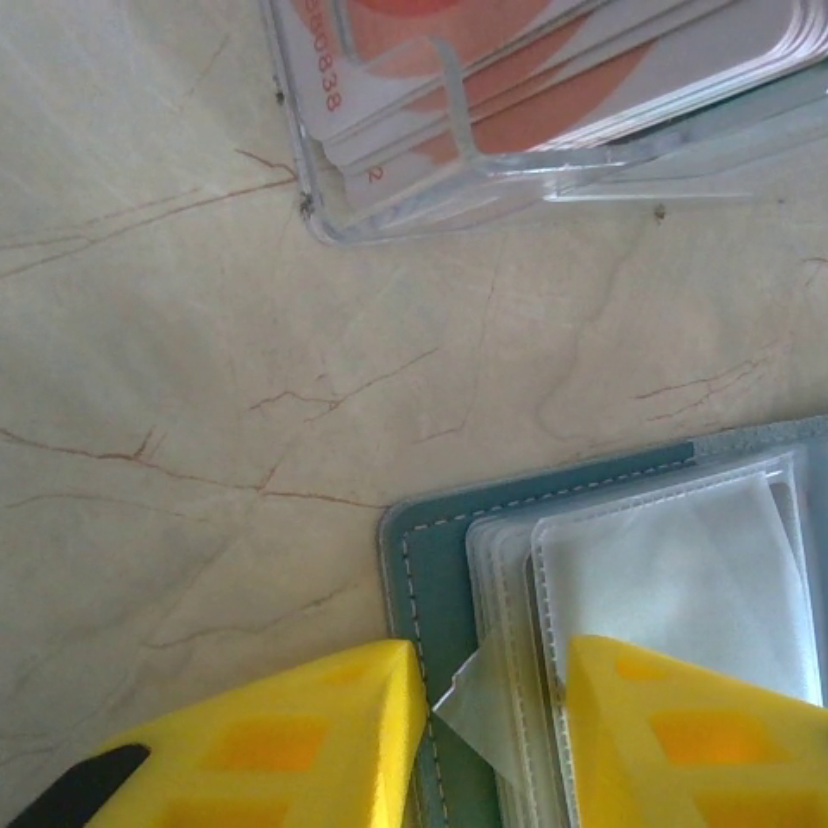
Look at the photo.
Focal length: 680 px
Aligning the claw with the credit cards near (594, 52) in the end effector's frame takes 1 cm right and 8 cm up.
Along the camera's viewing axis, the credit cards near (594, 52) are 6 cm out.
